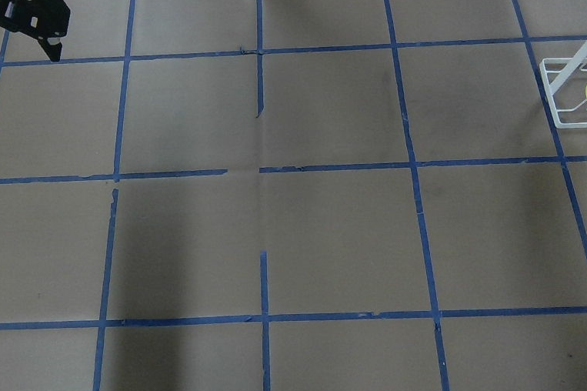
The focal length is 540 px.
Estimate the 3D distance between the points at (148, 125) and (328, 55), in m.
0.35
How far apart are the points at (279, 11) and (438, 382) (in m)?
0.69
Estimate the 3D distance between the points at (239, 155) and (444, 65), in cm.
39.7
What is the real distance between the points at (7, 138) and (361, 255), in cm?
63.7
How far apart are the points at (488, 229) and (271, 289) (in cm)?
34.4
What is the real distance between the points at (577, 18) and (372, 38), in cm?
37.2
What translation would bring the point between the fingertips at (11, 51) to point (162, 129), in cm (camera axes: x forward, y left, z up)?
39.0, -8.8, -4.2
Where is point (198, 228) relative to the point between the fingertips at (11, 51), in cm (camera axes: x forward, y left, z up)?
31.0, -15.7, -20.6
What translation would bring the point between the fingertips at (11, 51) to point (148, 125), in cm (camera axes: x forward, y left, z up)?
39.8, -6.2, -3.5
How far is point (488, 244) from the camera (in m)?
0.81
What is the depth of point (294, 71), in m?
0.95
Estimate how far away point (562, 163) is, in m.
0.86
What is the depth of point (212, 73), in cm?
97.0
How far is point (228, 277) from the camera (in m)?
0.81
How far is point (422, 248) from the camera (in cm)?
81.4
